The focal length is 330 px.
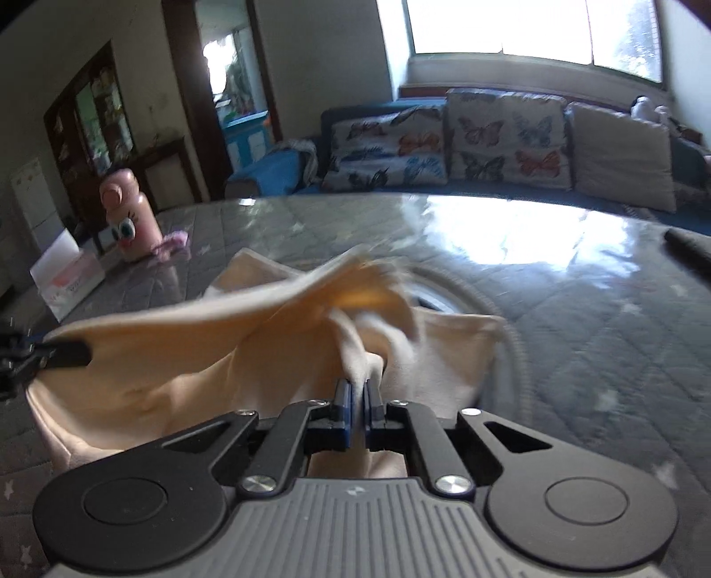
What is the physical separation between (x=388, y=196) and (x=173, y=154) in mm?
2644

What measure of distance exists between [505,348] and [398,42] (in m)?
2.285

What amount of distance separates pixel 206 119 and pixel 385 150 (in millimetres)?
1714

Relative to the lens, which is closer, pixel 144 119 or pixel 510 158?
pixel 510 158

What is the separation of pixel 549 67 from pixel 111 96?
13.123ft

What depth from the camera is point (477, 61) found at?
66.57 inches

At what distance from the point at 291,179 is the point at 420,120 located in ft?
2.335

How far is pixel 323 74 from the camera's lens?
1622 millimetres

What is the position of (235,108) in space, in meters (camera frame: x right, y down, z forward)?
(-1.435, -2.394, 3.257)

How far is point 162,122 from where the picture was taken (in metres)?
2.153

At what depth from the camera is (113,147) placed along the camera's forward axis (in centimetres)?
252.6

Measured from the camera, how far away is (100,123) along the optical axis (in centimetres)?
240.6

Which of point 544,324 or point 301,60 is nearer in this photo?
point 544,324

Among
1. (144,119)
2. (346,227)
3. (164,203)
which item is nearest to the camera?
(346,227)

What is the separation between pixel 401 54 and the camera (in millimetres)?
1710

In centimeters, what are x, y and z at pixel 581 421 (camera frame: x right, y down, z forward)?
(14.1, 7.0, 16.2)

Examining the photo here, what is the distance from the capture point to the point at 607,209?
108.5 centimetres

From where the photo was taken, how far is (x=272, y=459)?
6.4 centimetres

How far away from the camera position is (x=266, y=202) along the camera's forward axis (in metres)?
0.555

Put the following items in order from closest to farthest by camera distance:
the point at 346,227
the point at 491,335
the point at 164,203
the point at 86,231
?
1. the point at 491,335
2. the point at 346,227
3. the point at 164,203
4. the point at 86,231

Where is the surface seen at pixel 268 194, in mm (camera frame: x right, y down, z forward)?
(-385, -511, 1383)

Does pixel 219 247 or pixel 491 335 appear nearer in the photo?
pixel 491 335

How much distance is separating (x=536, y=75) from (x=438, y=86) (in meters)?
0.790
